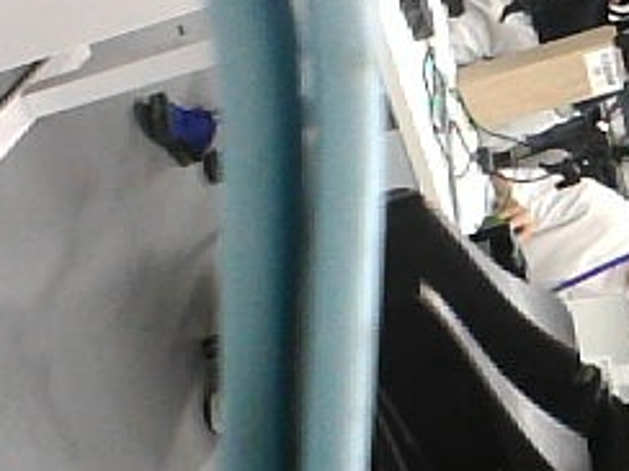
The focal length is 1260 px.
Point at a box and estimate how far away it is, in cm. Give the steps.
Location: (570, 70)
Endpoints: (465, 100), (619, 56)
Apparent size = √((619 - 465)² + (100 - 56)²) = 160 px
Actual size ≈ 26.3 cm
Depth = focal length · actual size / apparent size = 1260 · 26.3 / 160 = 207.1 cm
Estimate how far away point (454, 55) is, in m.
2.08
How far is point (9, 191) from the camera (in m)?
1.99
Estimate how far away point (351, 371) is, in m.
0.08
